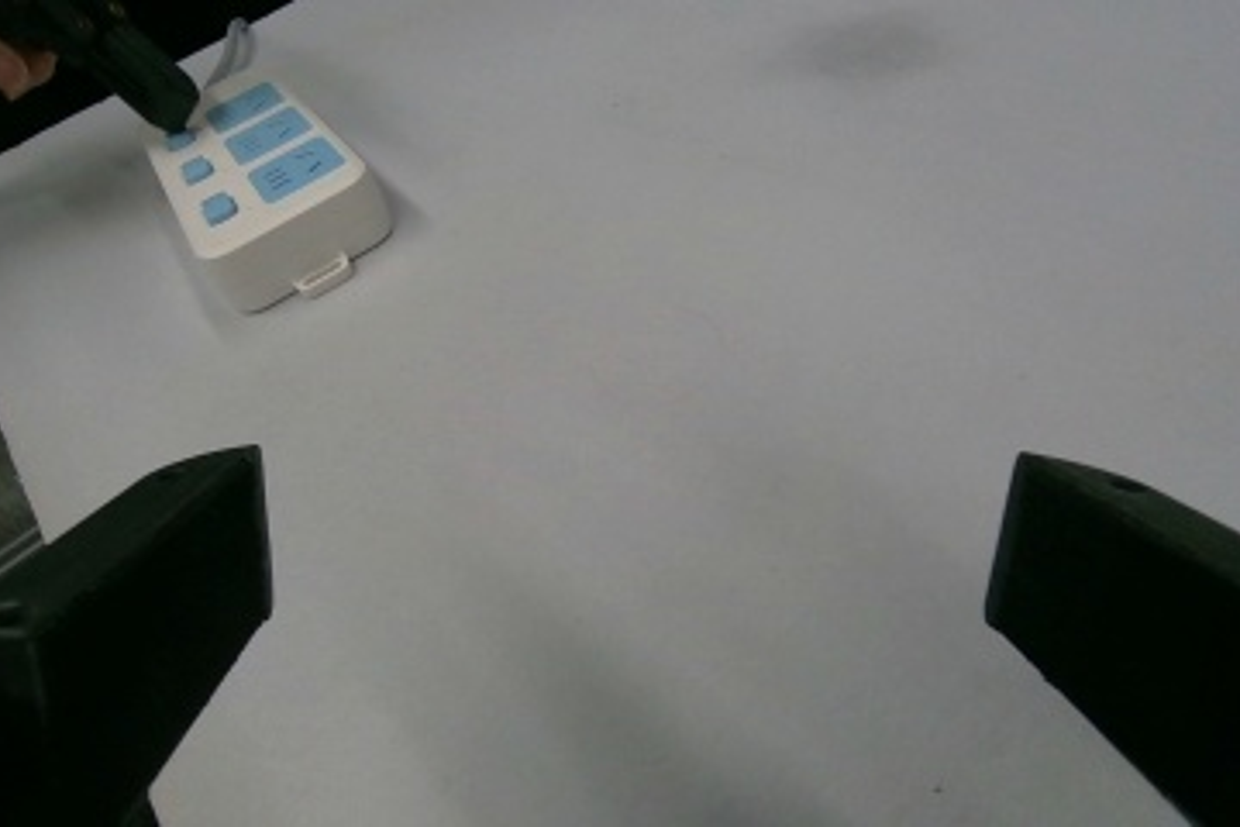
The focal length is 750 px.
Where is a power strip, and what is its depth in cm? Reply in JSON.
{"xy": [273, 198], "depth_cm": 28.0}
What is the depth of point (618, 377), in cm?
21.9
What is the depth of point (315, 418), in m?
0.242
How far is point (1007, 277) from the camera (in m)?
0.204
